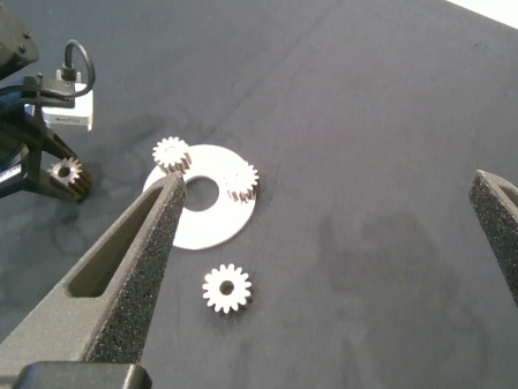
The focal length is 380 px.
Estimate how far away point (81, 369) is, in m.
0.06
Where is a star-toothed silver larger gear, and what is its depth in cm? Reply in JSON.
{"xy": [69, 171], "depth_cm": 44.4}
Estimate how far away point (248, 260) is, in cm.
43.3
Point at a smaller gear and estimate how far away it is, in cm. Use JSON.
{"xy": [227, 286], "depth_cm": 42.1}
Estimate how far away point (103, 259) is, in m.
0.09
